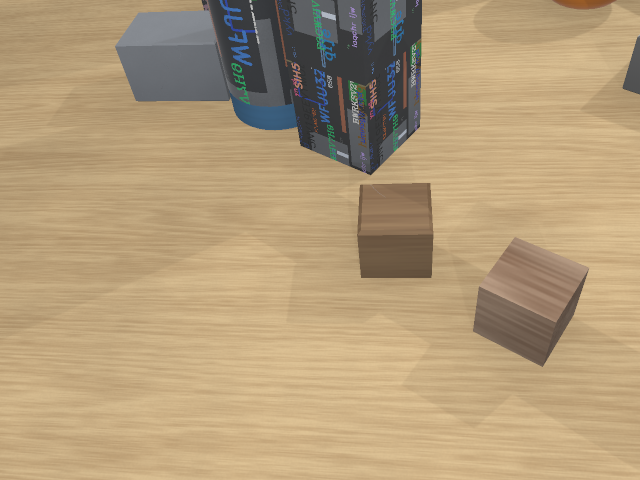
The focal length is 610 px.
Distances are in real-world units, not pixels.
The segment joining the spot at pixel (x=588, y=285) and the spot at pixel (x=546, y=45) has a length of 17.6 centimetres.
In the real scene, the block at (x=173, y=57) and the spot at pixel (x=523, y=435) are separated by 25.5 centimetres, point to point.
From where the picture was taken, the spot at pixel (x=89, y=422) is about 22.0 centimetres away.
